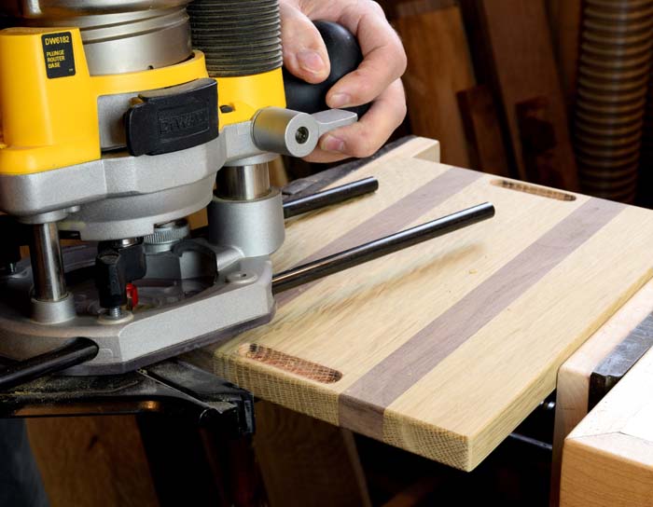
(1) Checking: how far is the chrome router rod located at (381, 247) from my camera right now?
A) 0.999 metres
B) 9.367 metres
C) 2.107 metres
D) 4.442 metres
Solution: A
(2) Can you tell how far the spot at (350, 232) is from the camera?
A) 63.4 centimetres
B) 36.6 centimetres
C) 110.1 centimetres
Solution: C
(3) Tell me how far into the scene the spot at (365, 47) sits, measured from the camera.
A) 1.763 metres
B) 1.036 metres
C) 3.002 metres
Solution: B
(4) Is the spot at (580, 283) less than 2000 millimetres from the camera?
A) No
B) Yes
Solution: B
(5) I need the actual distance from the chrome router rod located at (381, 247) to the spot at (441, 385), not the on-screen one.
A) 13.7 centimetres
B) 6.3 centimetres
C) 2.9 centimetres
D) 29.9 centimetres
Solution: A
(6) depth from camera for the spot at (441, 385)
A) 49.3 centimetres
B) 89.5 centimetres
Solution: B
